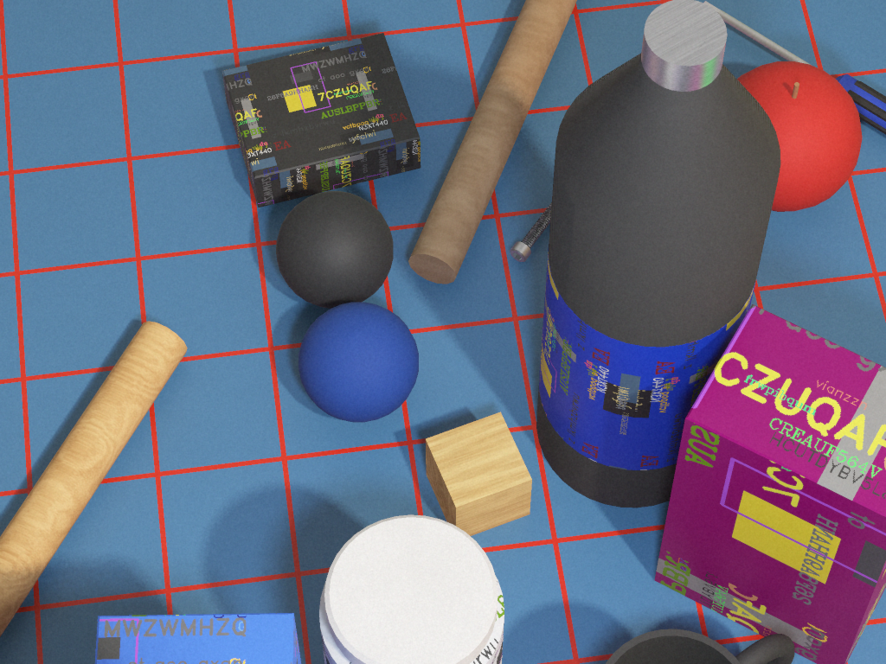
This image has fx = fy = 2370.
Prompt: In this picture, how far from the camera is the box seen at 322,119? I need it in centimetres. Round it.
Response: 118

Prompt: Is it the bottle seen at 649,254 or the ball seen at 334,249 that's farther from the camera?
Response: ball

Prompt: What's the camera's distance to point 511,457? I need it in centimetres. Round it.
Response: 108

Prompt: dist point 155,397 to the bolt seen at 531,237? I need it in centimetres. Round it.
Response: 20

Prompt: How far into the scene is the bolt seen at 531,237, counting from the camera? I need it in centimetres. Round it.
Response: 117

